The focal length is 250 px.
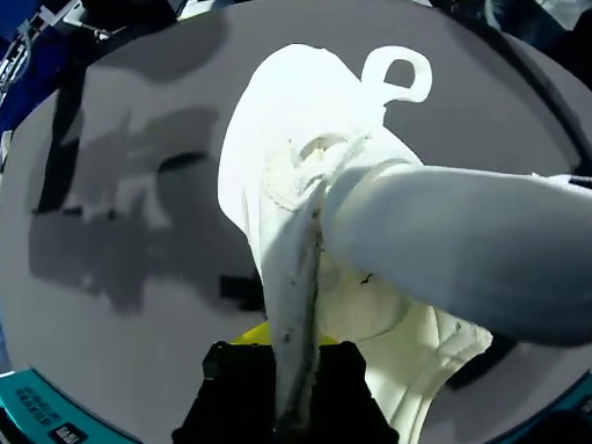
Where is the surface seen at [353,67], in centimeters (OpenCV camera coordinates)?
(5.8, -15.5, 20.7)

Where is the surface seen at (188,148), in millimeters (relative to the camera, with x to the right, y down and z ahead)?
(-102, -70, 211)

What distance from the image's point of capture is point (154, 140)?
217mm

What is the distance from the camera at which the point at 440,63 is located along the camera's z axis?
0.657 feet

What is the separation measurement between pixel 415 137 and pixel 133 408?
429 mm

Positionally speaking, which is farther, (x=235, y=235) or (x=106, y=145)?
(x=106, y=145)

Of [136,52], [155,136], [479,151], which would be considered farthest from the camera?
[136,52]

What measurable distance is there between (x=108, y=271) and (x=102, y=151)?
0.488 feet

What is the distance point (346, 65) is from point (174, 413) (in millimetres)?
406

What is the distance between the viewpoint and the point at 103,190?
218 mm

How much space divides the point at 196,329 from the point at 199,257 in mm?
65

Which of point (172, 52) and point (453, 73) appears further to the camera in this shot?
point (172, 52)

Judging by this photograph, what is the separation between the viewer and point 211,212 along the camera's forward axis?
201 mm

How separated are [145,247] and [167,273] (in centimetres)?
3.6

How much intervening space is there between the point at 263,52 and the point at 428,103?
0.179m

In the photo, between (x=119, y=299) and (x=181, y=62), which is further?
(x=181, y=62)

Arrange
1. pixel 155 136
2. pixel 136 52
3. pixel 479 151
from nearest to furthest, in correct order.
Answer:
pixel 479 151 < pixel 155 136 < pixel 136 52

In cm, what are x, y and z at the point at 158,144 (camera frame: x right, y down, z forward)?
(-14.2, -8.1, 21.6)

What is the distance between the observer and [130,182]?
21.4cm

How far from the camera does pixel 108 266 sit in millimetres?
205

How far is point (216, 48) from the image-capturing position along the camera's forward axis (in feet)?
0.746

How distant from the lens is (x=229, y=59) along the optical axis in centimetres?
22.2

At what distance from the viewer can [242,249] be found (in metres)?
0.195
